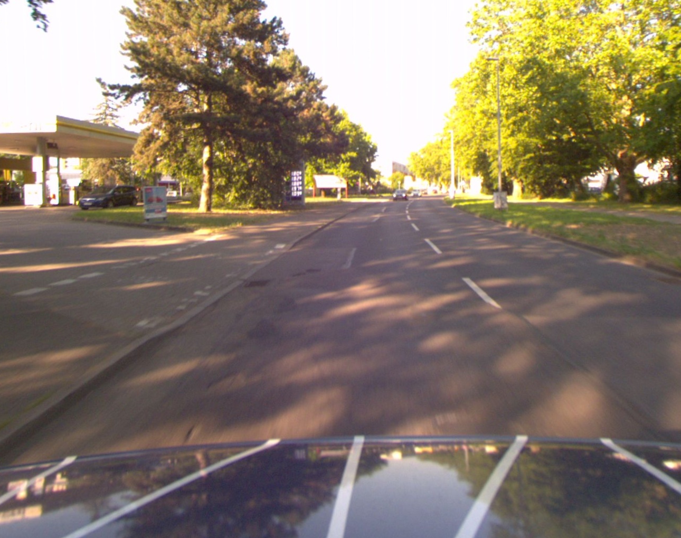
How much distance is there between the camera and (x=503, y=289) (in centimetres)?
900

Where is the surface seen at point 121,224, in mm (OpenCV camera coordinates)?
(-8997, -1936, 20117)

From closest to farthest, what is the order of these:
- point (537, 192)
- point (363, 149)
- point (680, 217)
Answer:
point (680, 217)
point (537, 192)
point (363, 149)

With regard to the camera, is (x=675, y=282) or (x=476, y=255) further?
(x=476, y=255)

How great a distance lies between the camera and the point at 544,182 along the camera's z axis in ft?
175

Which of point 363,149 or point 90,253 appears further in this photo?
point 363,149

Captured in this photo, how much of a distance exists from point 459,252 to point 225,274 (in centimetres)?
721

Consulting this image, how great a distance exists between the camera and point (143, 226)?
1907 centimetres

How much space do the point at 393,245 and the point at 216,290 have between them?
8268mm

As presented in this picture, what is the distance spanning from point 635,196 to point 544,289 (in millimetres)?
28552

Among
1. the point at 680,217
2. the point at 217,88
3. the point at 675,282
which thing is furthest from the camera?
the point at 680,217

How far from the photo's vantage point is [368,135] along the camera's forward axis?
65.1 metres

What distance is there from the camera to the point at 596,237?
16.6m

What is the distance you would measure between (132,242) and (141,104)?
11.0 metres

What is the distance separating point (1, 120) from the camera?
93.4ft

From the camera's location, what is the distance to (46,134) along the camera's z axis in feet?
99.0

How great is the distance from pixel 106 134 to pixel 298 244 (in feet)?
82.9

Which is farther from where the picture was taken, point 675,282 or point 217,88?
point 217,88

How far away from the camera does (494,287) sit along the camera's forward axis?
363 inches

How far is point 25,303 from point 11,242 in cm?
902

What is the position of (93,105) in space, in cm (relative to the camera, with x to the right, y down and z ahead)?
(-2854, -1898, 5465)

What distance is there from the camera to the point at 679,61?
23649 mm

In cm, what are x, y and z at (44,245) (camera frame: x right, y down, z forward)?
(-838, -75, 1408)
